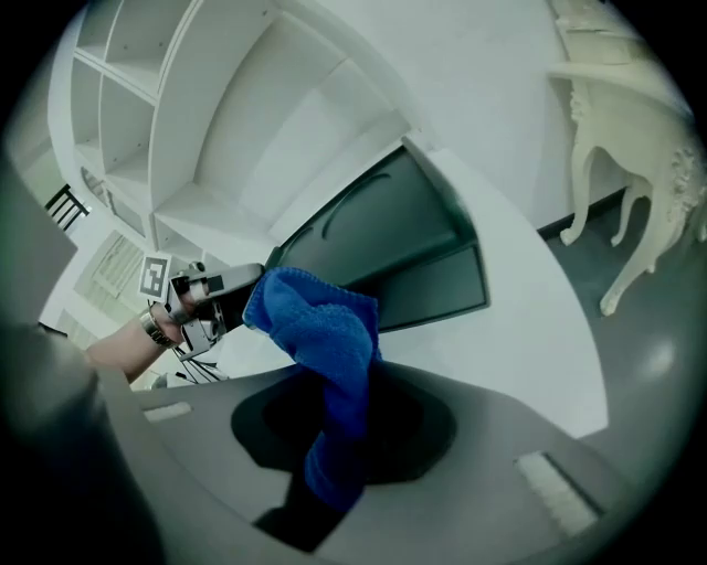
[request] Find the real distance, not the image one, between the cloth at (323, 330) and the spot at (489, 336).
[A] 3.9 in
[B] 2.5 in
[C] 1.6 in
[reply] [A] 3.9 in
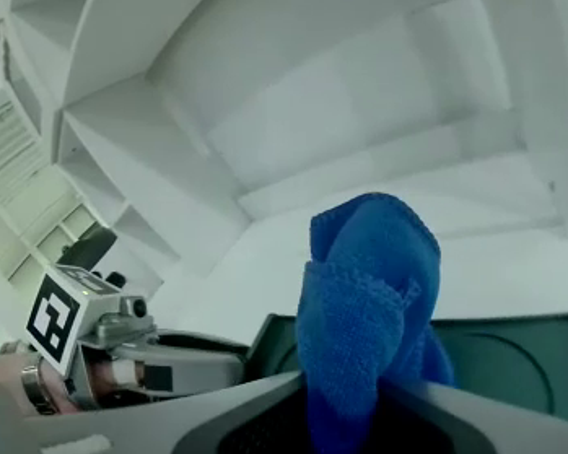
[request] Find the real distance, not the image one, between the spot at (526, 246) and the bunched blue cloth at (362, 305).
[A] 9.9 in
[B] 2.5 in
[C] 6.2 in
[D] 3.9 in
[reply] [A] 9.9 in
